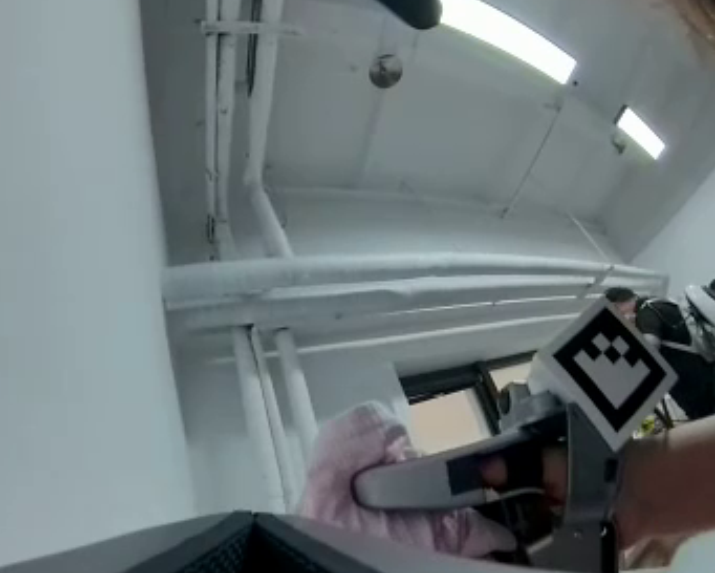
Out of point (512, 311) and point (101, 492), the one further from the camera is point (512, 311).
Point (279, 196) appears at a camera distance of 7.5 ft.
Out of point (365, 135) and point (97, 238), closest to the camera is point (97, 238).
